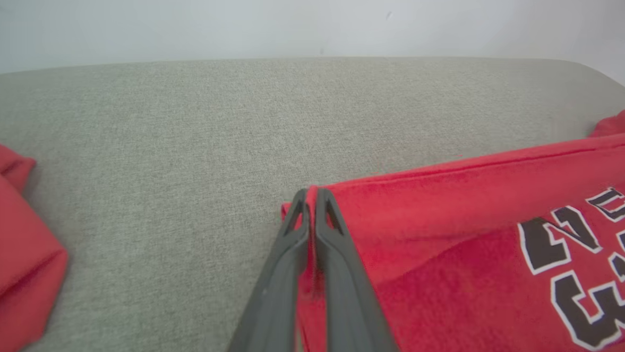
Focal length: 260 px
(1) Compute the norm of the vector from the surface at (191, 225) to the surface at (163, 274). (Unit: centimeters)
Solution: 2.7 centimeters
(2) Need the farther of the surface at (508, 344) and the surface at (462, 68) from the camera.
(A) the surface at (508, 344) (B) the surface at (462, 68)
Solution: B
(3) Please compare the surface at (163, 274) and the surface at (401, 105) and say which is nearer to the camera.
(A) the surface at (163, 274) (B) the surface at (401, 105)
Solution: A
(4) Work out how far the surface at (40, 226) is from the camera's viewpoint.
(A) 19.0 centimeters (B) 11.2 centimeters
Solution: B
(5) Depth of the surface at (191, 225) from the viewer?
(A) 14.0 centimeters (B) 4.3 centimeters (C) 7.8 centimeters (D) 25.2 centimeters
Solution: A
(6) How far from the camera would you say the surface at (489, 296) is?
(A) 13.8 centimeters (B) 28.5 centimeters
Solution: A
